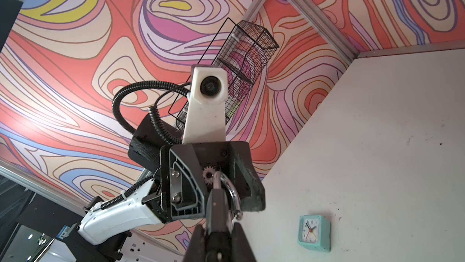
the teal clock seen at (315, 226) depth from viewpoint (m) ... 0.41
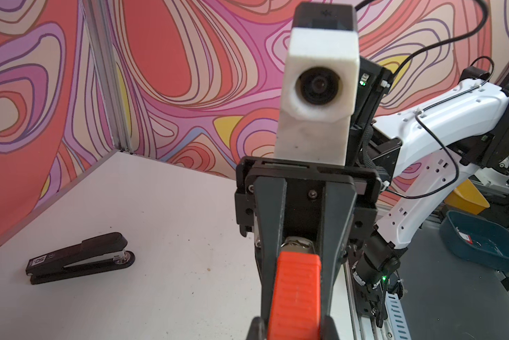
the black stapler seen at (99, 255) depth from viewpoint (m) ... 0.43
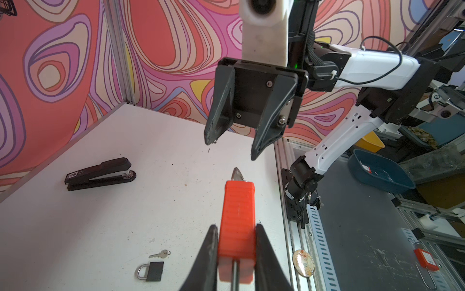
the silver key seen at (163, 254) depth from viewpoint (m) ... 0.38
